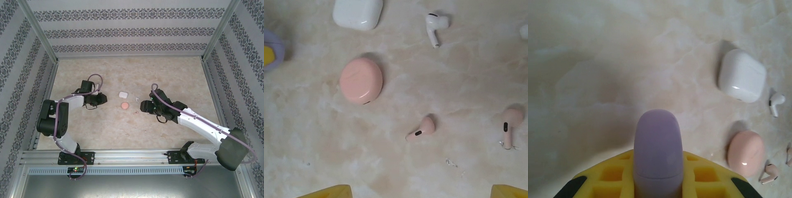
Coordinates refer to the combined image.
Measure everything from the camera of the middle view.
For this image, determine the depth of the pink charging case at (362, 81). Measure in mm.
around 249 millimetres
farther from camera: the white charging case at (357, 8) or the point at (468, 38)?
the white charging case at (357, 8)
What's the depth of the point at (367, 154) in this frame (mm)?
around 260 millimetres
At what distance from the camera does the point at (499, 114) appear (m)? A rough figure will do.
around 0.20 metres
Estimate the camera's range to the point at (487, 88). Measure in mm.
around 205 millimetres
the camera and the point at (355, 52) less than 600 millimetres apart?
yes
